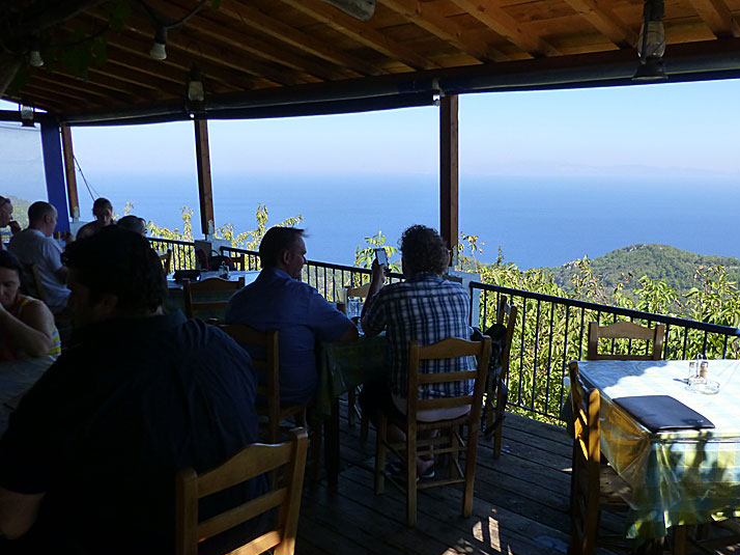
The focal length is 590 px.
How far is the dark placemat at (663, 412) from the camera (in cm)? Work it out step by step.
Edges: (612, 400), (714, 427)
Actual size ≈ 38.9 cm
Size in pixels = √((714 − 612)² + (427 − 400)²) = 106 px
Depth = focal length × actual size / size in pixels = 590 × 38.9 / 106 = 216.5 cm
